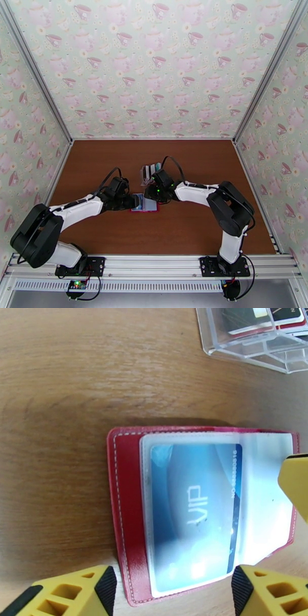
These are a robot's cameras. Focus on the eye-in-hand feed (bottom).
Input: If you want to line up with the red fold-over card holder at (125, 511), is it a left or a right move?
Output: Left.
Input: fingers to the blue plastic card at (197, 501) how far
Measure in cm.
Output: 4 cm.
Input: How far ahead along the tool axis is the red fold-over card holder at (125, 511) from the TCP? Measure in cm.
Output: 2 cm.
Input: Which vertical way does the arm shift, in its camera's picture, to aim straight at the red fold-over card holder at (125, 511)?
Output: Up.
